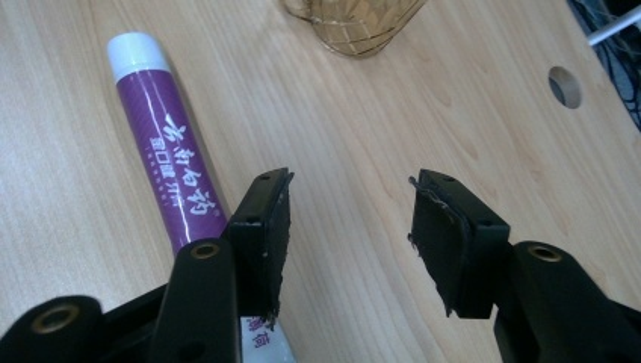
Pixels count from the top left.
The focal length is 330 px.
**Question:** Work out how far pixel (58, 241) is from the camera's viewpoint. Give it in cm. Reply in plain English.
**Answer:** It's 16.2 centimetres away.

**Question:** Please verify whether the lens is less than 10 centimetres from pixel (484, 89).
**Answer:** no

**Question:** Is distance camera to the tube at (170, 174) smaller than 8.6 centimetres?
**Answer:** no

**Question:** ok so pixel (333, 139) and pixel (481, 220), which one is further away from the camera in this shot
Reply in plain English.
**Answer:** Pixel (333, 139) lies farther out.

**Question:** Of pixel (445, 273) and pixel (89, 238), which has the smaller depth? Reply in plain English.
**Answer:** Pixel (445, 273) is closer.

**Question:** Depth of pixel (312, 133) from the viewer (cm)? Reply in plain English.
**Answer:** I'd say 22.6 centimetres.

